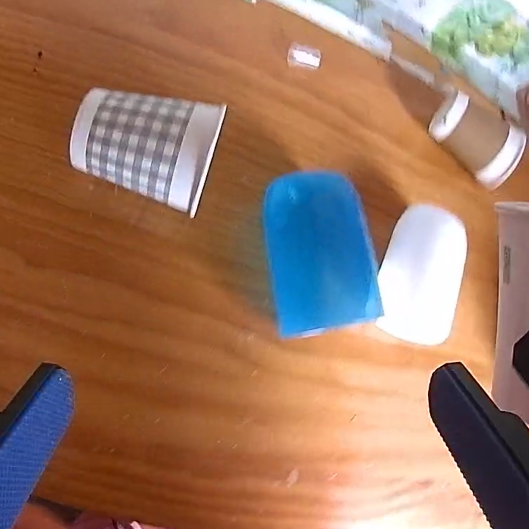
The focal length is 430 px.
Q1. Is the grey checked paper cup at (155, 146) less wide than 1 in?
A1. no

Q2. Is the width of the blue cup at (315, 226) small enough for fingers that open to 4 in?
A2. yes

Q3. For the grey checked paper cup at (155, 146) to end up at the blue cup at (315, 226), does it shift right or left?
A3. right

